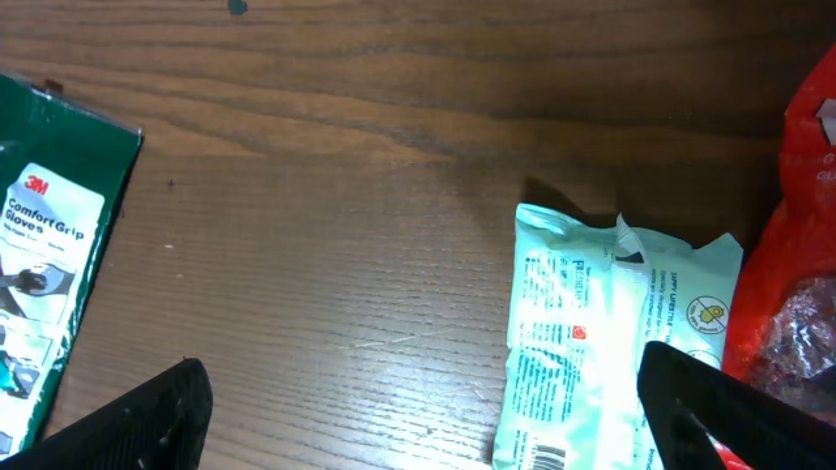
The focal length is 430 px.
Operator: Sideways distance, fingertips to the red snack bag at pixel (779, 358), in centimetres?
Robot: 12.8 cm to the right
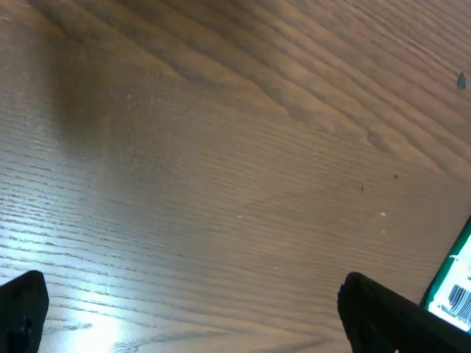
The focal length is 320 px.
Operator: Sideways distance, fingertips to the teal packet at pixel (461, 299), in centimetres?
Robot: 27.7 cm to the right
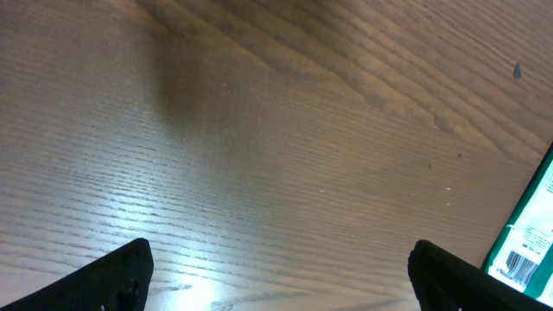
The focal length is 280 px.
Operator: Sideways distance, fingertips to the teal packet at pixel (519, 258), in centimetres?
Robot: 28.0 cm to the right
